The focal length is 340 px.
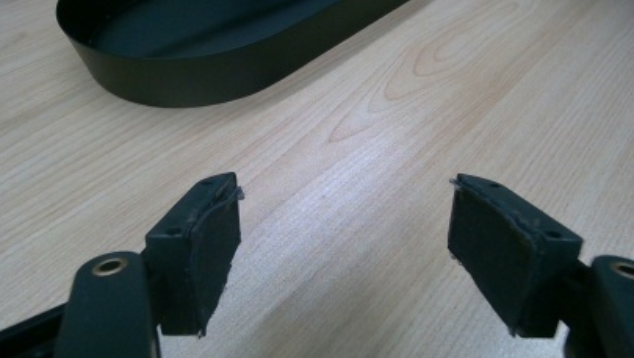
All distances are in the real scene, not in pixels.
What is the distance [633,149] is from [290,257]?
17.6 centimetres

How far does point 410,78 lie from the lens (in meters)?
0.201

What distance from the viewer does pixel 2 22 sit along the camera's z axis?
0.235 meters

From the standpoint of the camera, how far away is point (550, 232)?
0.067 m

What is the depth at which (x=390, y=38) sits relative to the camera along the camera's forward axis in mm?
227

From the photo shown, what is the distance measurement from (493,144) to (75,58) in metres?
0.253

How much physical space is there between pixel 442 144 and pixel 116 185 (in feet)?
0.513

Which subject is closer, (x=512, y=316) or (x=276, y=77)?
(x=512, y=316)

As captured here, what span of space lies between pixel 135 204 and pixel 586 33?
298 millimetres

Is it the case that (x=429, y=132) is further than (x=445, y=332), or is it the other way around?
(x=429, y=132)

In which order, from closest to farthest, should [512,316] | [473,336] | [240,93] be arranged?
[512,316] → [473,336] → [240,93]

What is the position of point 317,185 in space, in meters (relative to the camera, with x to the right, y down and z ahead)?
(0.000, 0.003, 0.154)

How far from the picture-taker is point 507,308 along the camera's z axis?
75 mm

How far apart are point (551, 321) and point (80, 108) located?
22.2 cm

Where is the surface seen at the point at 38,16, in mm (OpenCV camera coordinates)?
(-203, -119, 241)

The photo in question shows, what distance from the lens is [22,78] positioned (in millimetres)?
198

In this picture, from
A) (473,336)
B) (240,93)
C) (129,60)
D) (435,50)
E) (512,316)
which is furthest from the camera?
(435,50)

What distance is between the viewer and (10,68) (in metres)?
0.204

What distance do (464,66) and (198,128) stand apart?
6.39 inches

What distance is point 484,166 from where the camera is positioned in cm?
16.1

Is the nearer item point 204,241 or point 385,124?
point 204,241

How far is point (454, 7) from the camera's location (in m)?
0.253

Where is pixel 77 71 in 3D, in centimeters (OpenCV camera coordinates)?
(-14.7, -6.6, 20.3)
